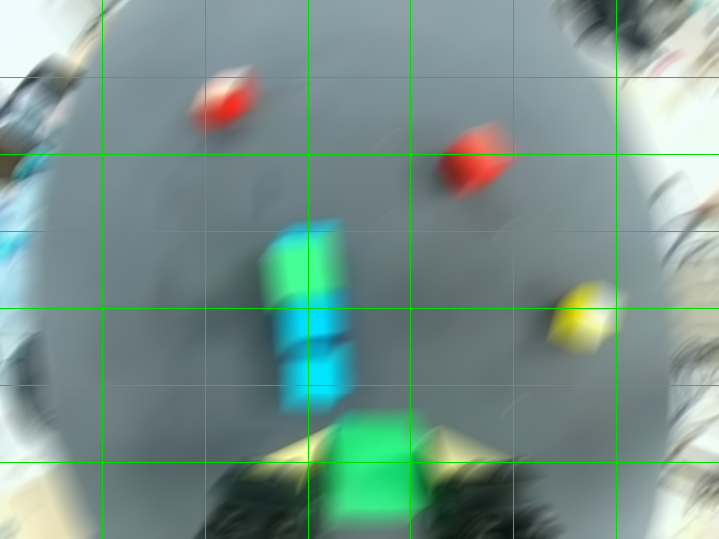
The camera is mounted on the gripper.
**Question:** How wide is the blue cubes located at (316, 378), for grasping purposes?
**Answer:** 3.3 centimetres.

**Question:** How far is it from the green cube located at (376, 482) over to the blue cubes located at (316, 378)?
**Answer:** 9.4 centimetres.

